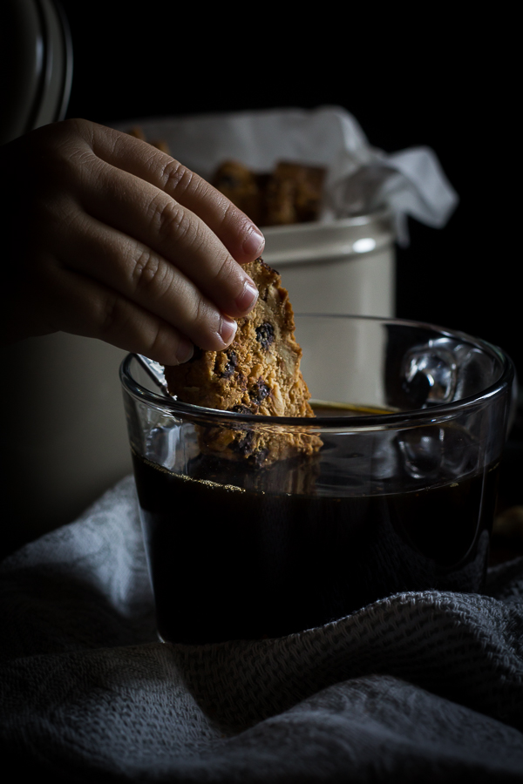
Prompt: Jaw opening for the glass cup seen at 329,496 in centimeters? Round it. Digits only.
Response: 10

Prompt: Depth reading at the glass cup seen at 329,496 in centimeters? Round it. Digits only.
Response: 24

